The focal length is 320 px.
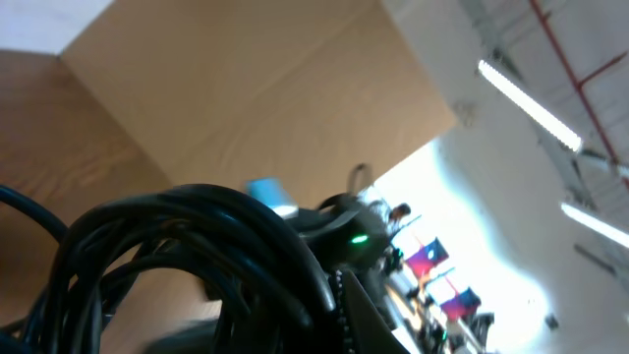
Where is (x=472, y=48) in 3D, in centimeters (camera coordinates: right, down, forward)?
(156.1, -129.1, 317.9)

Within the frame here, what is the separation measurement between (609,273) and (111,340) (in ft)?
17.374

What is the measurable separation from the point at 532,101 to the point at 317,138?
2964mm

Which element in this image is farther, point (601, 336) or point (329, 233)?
point (601, 336)

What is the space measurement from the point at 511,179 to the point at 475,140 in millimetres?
656

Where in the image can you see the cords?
(177, 245)

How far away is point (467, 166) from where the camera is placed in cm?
355.1

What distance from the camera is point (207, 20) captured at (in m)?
0.850

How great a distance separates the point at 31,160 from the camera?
0.616 metres

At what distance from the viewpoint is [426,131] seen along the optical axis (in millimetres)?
937

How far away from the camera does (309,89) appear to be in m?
0.904

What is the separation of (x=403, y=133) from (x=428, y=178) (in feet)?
9.331

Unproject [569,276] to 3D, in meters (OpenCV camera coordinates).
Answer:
(3.175, 1.248, 3.964)

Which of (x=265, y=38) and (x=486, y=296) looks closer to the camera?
(x=265, y=38)

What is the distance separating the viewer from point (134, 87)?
90.0 cm

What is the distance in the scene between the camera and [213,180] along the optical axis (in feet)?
3.209

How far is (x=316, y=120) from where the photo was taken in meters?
0.930

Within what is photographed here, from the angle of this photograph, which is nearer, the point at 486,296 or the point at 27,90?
the point at 27,90
